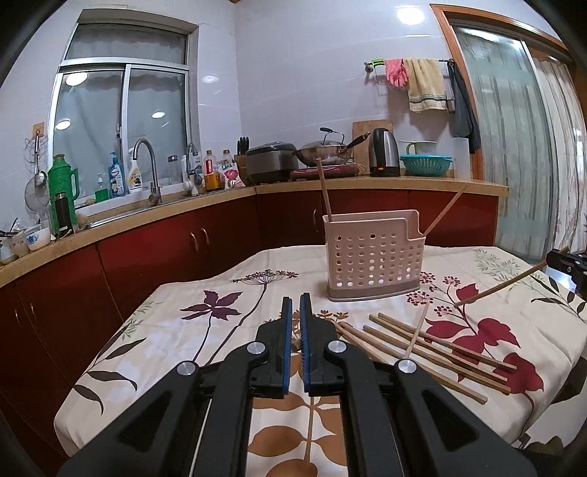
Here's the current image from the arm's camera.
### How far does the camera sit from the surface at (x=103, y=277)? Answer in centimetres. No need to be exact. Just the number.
50

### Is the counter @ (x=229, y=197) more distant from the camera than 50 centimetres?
yes

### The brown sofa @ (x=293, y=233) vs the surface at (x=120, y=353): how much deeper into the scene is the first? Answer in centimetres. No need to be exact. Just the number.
not in this picture

